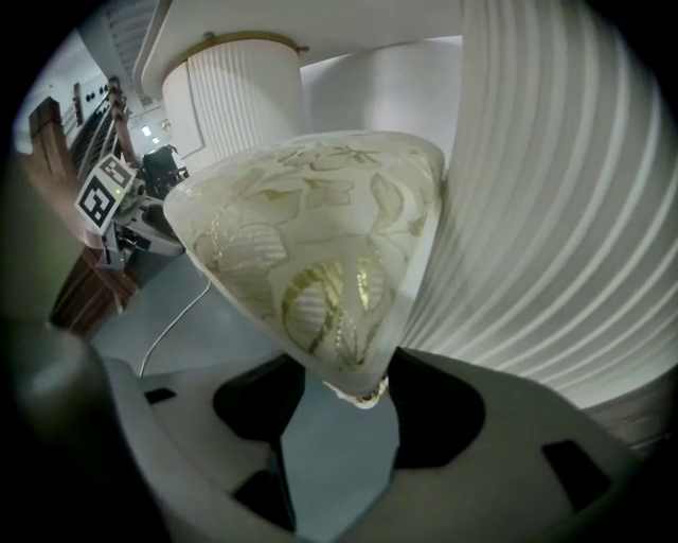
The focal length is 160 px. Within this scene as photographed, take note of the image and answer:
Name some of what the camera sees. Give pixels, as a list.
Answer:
- fluted pedestal [550, 211]

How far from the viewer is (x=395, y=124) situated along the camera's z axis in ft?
1.09
